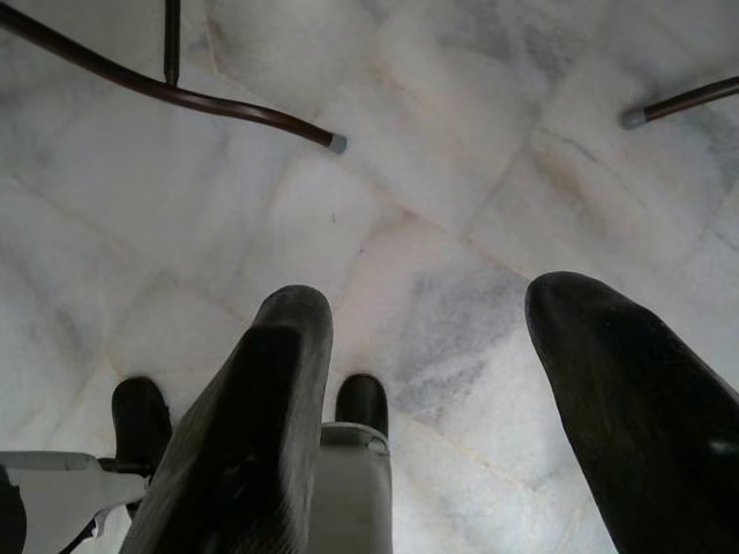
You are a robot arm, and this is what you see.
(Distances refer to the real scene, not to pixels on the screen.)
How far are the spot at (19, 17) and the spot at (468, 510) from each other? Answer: That's roughly 76 cm.
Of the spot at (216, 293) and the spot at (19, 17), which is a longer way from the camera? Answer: It's the spot at (216, 293).
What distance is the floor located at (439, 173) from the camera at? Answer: 68 cm.
